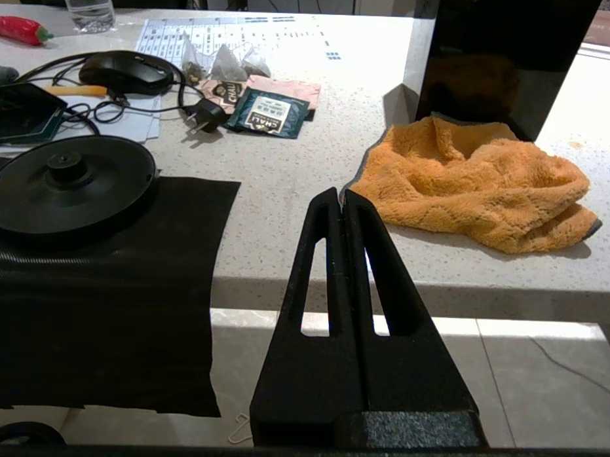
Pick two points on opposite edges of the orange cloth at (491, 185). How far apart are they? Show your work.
True size ≈ 18.8 cm
Endpoints: (367, 154), (592, 210)
Apparent size = √((592 − 367)² + (210 − 154)²) = 232 px
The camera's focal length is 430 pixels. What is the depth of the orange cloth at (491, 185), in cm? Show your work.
Distance from the camera = focal length × true size ÷ apparent size = 430 × 18.8 ÷ 232 = 34.8 cm
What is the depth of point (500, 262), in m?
0.32
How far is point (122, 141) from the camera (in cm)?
39.8
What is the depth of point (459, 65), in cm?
40.5
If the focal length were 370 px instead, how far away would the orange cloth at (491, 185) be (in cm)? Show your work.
Distance from the camera = focal length × true size ÷ apparent size = 370 × 18.8 ÷ 232 = 30.0 cm
